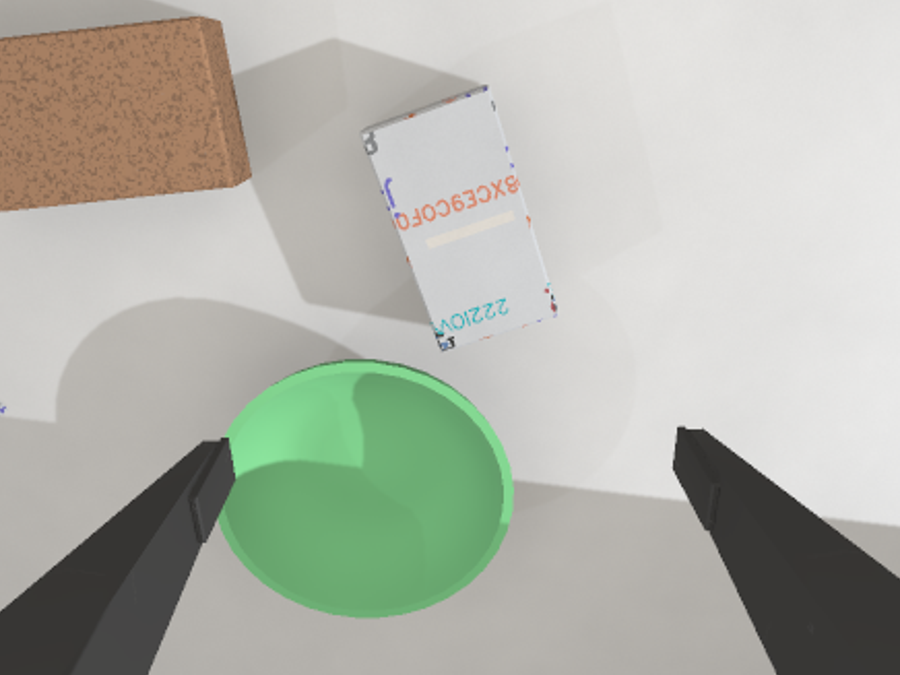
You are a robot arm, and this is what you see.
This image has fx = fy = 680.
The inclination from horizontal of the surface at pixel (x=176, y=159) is 0°.
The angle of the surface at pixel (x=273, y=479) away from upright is 51°.
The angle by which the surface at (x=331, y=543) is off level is 41°.
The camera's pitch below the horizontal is 68°.
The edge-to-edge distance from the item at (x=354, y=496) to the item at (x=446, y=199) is 0.7 cm.
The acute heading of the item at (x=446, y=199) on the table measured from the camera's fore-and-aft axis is 17°.
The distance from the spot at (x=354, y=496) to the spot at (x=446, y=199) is 11.0 cm.
